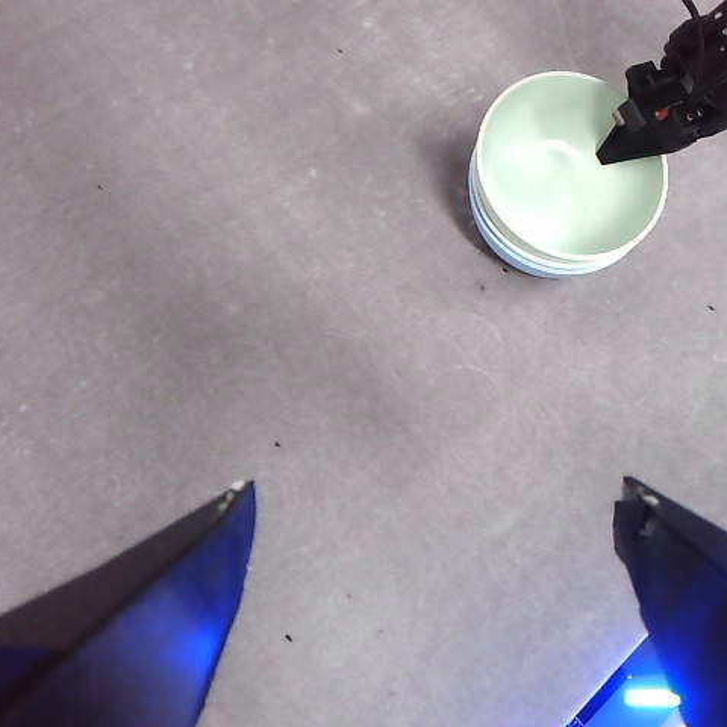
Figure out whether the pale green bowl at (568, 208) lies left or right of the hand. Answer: right
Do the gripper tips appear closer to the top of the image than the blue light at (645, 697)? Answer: yes
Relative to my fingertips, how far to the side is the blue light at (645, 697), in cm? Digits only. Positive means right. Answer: 1.8
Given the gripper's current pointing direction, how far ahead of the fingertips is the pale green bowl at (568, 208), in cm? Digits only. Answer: 42.8
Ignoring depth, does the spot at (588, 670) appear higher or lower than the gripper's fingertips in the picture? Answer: lower
